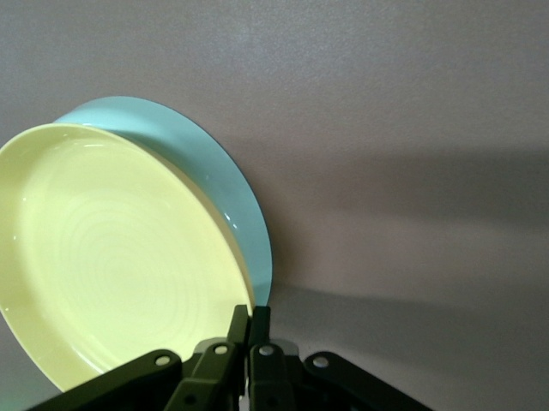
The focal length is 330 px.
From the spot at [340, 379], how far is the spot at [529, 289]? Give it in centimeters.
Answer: roughly 9.7 cm
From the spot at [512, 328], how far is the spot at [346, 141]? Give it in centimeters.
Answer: roughly 11.1 cm
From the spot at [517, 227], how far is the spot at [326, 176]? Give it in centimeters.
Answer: roughly 8.1 cm
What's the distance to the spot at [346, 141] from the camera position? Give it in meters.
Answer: roughly 0.146 m
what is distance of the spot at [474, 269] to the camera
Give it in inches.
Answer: roughly 5.6 in
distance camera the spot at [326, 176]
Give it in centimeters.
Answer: roughly 15.3 cm
